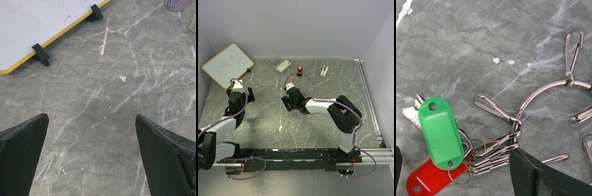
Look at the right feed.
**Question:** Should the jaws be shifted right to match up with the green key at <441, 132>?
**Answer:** nope

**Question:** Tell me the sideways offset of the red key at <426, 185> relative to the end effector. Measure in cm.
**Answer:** 2.3 to the left

